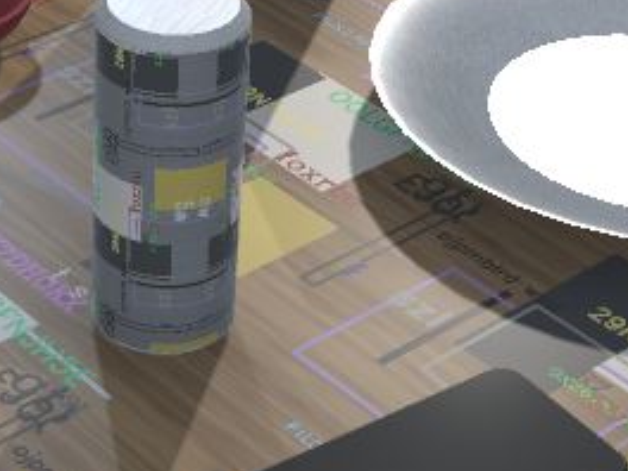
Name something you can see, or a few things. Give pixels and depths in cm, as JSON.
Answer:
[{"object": "can", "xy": [167, 158], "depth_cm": 71.8}]

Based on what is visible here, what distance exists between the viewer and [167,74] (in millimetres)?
699

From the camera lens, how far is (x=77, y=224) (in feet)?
2.741

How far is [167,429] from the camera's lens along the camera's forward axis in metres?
0.740

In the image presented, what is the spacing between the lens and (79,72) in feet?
3.050

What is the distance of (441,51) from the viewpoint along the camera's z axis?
939 mm

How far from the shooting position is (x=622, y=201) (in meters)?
0.868

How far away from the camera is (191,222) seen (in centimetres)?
73.6
